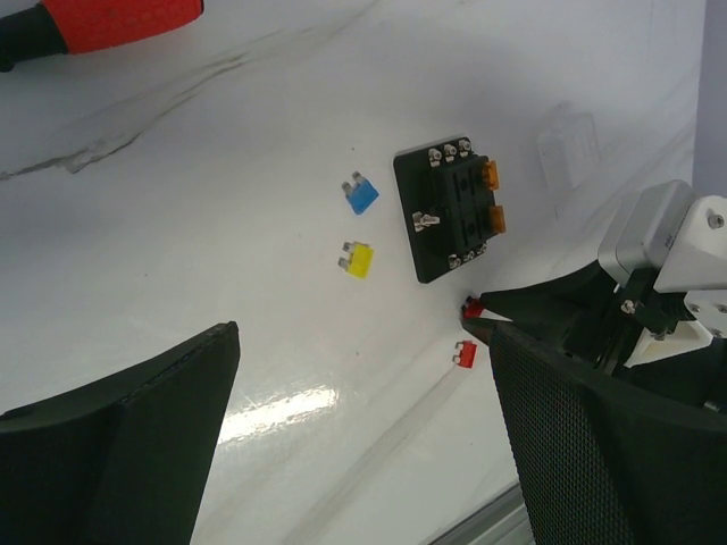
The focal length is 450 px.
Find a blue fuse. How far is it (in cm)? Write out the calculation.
Position in the image: (361, 195)
Edges: (346, 181), (369, 205)
Size in the image = √((369 - 346)² + (205 - 181)²) = 33 px
True size ≈ 1.9 cm
Depth = focal length · true size / size in the image = 450 · 1.9 / 33 = 25.9 cm
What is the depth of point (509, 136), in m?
0.344
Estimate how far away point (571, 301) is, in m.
0.261
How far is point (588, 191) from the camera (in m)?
0.431
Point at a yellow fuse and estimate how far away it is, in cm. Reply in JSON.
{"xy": [359, 261], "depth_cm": 26.3}
